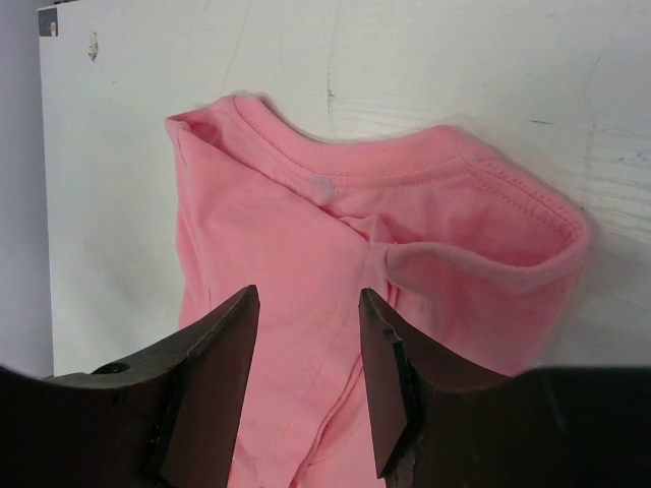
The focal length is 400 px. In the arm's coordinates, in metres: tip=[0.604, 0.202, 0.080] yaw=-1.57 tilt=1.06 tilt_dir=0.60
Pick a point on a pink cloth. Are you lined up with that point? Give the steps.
Pink cloth: at (421, 218)
Where the gripper would land if lowered vertically: (379, 282)
Error right in the image ≈ 0.019 m
Error up in the image ≈ 0.029 m
Image right, in the arm's axes = (cos(yaw), sin(yaw)) = (cos(-1.57), sin(-1.57)) = (0.001, -1.000)
Image up, in the arm's axes = (-sin(yaw), cos(yaw)) = (1.000, 0.001)
Move = error right × image right + error up × image up = 0.019 × (0.001, -1.000) + 0.029 × (1.000, 0.001) = (0.029, -0.019) m
Target = tip + move = (0.604, 0.202) + (0.029, -0.019) = (0.633, 0.183) m
Length of the move = √(0.029² + (-0.019)²) = 0.035 m
Lined up (within 0.02 m)? 0.035 ≥ 0.02, so no
